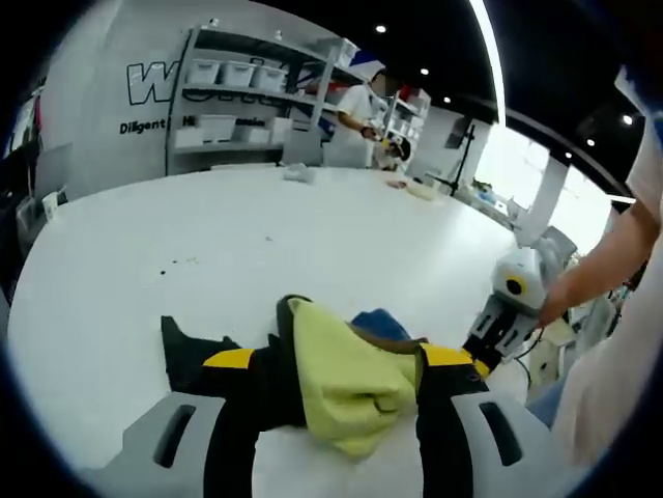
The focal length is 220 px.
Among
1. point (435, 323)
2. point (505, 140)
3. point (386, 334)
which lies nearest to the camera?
point (386, 334)

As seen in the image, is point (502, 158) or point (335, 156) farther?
point (502, 158)

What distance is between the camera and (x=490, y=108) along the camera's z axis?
3.28m

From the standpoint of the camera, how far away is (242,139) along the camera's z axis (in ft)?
6.47

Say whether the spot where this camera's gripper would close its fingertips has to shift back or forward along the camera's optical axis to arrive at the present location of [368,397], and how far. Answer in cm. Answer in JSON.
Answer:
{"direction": "forward", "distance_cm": 3.4}

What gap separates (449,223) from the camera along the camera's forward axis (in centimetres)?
90.9

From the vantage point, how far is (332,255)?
45.3 cm

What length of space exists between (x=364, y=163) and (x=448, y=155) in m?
3.84

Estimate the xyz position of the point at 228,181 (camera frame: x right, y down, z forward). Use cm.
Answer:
(-39.2, -24.6, 70.9)

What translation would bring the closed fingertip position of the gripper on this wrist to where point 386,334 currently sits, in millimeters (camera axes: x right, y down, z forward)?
(70, 63, 145)

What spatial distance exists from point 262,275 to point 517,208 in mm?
5553

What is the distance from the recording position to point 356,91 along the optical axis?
1.22 meters

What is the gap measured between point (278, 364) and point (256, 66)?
7.463 feet

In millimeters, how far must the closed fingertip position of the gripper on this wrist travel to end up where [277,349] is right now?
145

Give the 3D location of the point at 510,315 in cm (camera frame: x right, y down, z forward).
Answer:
(21.7, 8.4, 20.1)

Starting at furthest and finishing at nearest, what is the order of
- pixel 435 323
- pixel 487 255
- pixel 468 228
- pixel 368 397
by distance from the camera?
1. pixel 468 228
2. pixel 487 255
3. pixel 435 323
4. pixel 368 397

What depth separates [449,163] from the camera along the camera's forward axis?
13.912 ft

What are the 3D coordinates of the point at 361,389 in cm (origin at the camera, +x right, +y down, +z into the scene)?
(2.0, 11.5, 15.2)

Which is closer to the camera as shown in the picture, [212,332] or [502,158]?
[212,332]

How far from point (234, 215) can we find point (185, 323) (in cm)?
33.2

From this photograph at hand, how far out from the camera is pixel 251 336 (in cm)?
24.7

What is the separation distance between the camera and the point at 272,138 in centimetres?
202.6

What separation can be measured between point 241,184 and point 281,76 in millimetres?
1719

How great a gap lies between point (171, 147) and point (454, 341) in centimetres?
213.8

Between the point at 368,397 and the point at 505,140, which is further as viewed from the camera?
the point at 505,140

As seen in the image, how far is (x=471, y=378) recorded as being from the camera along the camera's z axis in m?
0.07

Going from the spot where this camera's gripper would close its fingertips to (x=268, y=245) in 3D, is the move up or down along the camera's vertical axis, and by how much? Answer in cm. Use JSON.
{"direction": "up", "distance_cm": 5.7}
